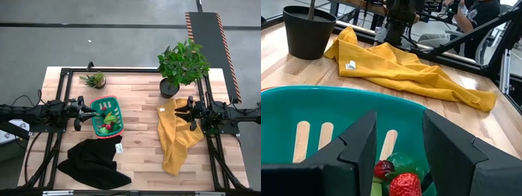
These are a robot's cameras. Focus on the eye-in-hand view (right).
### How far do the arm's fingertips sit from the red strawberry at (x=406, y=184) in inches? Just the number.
4.8

